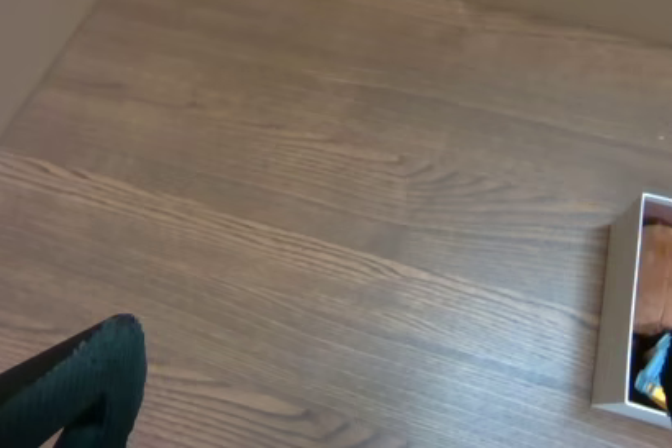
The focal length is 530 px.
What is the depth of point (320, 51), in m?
0.695
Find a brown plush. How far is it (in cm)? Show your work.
Location: (666, 281)
Edge pixels: (666, 225), (666, 329)
Apparent span = 329 − 225 = 104 px
True span ≈ 9.4 cm
Depth = focal length × true span / apparent span = 530 × 9.4 / 104 = 47.9 cm
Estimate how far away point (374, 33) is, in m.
0.709
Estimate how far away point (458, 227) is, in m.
0.589
